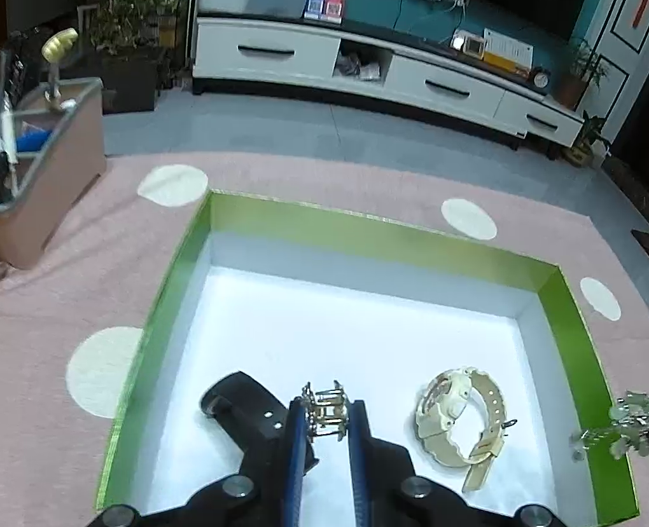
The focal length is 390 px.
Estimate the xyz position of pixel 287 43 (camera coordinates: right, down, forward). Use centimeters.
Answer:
(-15.0, -93.1, 145.4)

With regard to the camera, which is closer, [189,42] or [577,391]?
[577,391]

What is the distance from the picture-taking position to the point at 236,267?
0.966ft

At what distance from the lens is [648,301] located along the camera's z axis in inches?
49.59

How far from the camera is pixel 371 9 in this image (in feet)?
5.378

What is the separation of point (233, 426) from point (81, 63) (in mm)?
1698

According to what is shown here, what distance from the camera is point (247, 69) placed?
4.993ft

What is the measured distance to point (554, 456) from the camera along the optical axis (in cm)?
22.2

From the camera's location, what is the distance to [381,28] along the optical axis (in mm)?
1651

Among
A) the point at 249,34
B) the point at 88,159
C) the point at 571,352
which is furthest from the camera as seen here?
the point at 249,34

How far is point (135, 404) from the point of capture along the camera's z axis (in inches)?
5.92

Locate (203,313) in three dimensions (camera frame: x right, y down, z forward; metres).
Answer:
(-0.084, 0.034, 0.263)

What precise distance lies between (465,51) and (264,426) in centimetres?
209.6

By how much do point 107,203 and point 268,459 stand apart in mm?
328

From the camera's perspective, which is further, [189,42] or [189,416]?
[189,42]

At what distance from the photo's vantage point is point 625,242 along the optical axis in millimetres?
1584

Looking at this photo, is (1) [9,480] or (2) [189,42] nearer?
(1) [9,480]

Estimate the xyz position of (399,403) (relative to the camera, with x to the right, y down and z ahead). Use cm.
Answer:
(5.0, 9.2, 24.3)

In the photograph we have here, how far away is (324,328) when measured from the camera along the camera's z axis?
0.275m

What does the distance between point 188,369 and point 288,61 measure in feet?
5.234

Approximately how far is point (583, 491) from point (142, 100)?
67.35 inches

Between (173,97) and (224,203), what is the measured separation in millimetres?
1582

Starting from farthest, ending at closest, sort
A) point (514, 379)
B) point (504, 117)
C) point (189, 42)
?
point (504, 117)
point (189, 42)
point (514, 379)
